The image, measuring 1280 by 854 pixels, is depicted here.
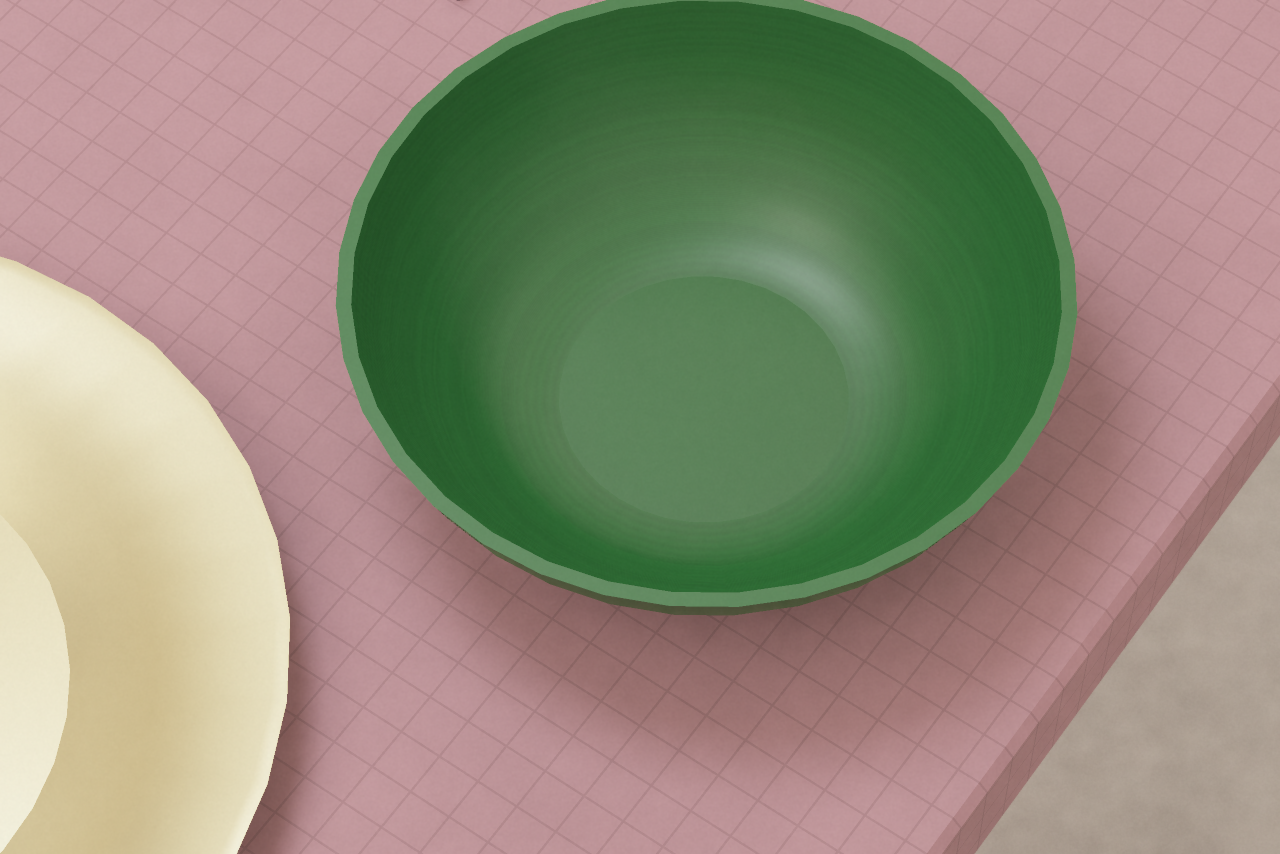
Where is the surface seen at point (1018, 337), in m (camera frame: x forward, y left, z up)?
(0.763, -0.075, 0.018)

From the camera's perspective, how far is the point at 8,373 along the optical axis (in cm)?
78.1

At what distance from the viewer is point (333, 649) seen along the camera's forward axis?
761 millimetres

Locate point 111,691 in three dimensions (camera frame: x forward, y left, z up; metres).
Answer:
(0.748, 0.102, -0.051)

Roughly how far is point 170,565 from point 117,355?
0.05m

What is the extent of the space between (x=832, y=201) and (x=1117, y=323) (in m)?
0.06

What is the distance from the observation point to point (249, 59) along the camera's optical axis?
837 millimetres

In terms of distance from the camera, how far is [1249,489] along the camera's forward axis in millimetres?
1828

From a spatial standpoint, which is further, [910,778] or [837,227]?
[837,227]

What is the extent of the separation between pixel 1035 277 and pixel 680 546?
0.289ft

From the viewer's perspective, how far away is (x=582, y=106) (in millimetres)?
796

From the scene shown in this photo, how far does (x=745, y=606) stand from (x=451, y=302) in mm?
107

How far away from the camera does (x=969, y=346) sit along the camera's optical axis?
2.548ft

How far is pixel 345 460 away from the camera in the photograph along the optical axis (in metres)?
0.78

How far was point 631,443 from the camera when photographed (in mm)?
781

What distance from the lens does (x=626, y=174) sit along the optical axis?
0.80 m

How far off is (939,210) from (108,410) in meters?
0.17

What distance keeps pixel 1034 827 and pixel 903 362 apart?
38.41 inches

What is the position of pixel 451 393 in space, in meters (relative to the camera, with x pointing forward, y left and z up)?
(0.774, 0.038, 0.007)
